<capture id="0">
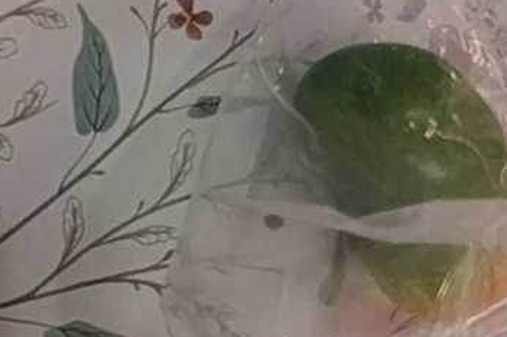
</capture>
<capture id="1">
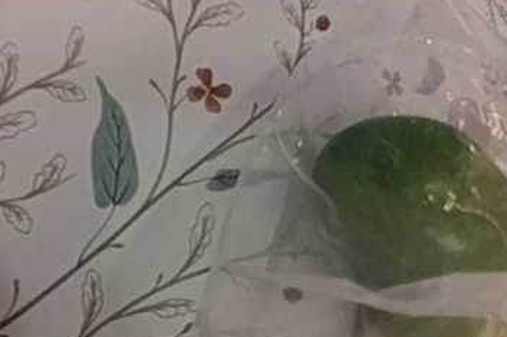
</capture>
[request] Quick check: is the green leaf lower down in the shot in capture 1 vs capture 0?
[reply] yes
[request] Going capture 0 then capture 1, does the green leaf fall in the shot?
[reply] yes
